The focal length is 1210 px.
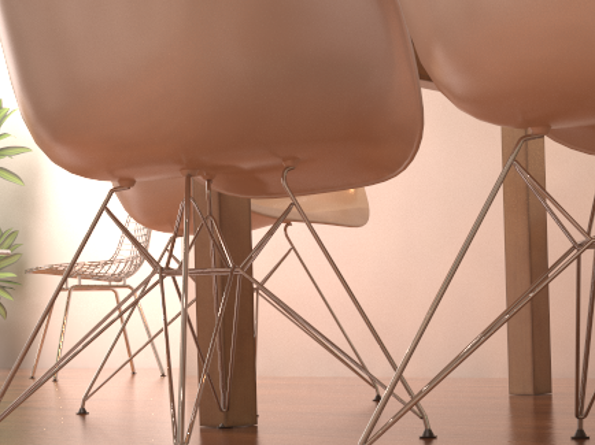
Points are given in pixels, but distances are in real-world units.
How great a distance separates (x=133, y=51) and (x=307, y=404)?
4.40ft

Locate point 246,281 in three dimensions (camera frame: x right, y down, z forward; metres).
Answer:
(-0.09, 0.11, 2.25)

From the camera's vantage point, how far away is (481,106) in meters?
1.39

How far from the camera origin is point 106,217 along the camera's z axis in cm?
675

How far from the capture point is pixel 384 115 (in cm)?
183

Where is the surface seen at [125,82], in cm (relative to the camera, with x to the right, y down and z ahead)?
(-23, -18, 166)

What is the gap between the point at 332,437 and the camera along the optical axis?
6.30 feet

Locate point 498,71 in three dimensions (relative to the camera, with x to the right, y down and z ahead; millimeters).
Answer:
(219, -164, 1323)

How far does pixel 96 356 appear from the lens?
6.78 m

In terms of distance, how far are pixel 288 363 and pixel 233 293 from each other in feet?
7.90

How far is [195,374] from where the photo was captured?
16.4ft

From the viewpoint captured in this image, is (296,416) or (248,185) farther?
(296,416)

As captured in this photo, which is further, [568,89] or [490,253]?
[490,253]

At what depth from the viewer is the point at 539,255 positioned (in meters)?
2.89

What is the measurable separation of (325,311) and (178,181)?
1.90m

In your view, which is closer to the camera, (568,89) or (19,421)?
(568,89)

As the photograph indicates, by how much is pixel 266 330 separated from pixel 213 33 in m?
3.13

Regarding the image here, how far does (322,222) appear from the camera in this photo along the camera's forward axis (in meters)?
2.68

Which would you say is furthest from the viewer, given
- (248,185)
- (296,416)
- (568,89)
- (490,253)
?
(490,253)

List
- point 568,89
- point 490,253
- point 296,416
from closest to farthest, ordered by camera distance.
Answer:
point 568,89 → point 296,416 → point 490,253

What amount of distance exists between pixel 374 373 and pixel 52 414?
1706mm

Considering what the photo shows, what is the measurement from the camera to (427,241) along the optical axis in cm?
412

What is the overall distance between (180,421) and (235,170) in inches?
19.4
